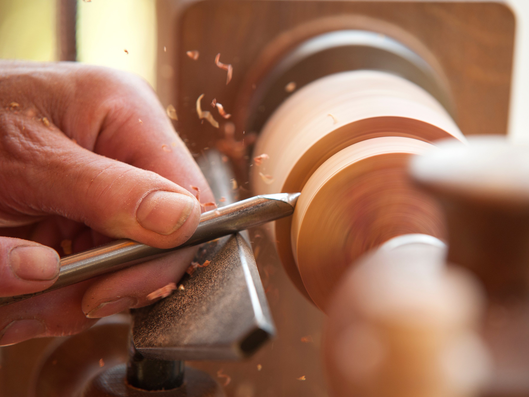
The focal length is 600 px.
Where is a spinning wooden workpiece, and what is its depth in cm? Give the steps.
Position in the image: (347, 170)
Edges: (299, 287), (388, 74)
Apparent span = √((388 - 299)² + (287 - 74)²) = 231 px
True span ≈ 6.3 cm
Depth = focal length × true span / apparent span = 600 × 6.3 / 231 = 16.4 cm
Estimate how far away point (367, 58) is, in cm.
22.2
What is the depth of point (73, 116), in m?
0.179
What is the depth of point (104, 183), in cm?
15.1
